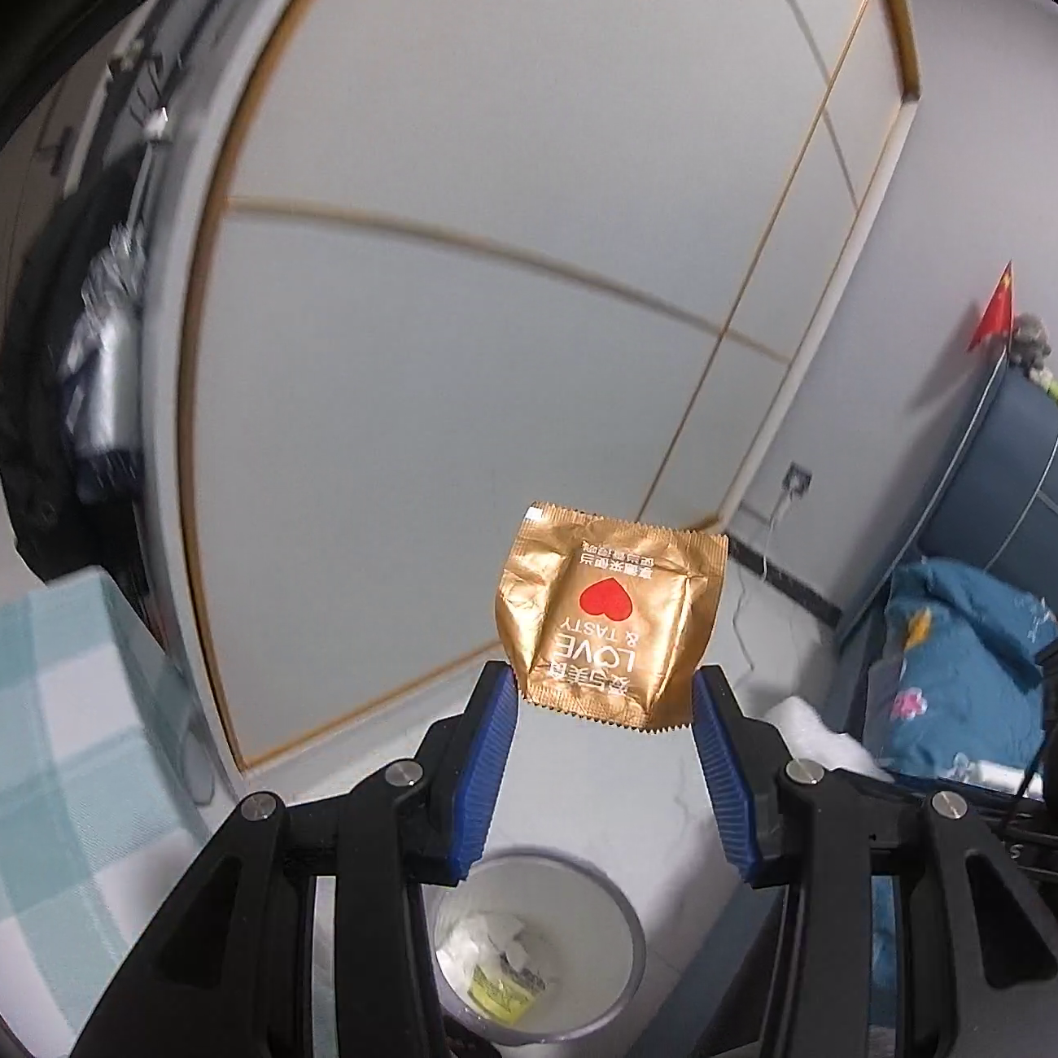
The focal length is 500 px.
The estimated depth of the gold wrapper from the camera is 4.6 inches.
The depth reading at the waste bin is 18.0 inches.
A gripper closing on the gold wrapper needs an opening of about 2.1 inches.
